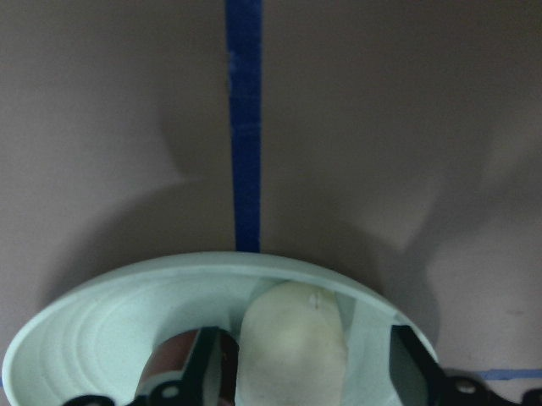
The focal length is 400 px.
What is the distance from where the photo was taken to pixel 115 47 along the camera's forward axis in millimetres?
126

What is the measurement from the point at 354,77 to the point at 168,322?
5.82 inches

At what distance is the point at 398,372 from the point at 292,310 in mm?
51

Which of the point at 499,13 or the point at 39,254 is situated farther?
the point at 39,254

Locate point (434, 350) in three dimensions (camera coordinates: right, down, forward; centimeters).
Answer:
(9.3, 8.8, 23.6)

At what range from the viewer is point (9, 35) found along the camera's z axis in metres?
0.122

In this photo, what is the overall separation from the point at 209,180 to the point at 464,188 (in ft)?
0.347

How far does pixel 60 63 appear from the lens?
0.128 metres

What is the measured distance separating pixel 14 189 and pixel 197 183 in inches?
2.96

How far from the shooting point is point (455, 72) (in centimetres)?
13.3

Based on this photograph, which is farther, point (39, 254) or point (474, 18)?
point (39, 254)

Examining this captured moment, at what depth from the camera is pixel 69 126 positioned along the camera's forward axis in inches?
5.66

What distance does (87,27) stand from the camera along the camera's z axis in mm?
121

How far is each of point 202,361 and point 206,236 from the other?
0.063 meters

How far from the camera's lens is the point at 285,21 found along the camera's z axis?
0.122 metres

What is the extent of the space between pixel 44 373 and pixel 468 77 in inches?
9.11

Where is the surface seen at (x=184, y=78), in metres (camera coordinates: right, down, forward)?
(-0.032, -0.042, 0.133)

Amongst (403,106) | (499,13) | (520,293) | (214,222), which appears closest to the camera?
(499,13)

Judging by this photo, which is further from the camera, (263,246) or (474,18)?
(263,246)

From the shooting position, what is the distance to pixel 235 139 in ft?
0.489

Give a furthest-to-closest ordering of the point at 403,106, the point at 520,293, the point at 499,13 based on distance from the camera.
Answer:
the point at 520,293 → the point at 403,106 → the point at 499,13

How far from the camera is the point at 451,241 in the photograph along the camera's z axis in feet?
0.602

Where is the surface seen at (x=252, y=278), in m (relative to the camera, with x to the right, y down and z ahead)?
(-0.012, 0.035, 0.182)
